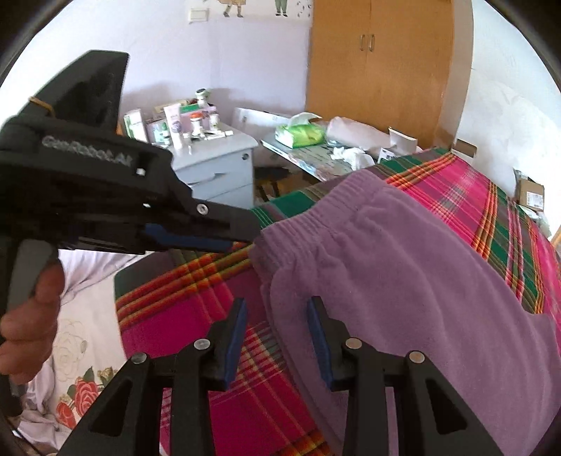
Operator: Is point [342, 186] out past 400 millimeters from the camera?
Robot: No
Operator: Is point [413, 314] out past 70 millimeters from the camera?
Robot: Yes
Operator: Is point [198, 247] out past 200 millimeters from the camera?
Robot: No
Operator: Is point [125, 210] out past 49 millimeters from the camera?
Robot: Yes
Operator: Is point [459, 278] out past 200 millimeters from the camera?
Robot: No
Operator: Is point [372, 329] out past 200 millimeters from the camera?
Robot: No
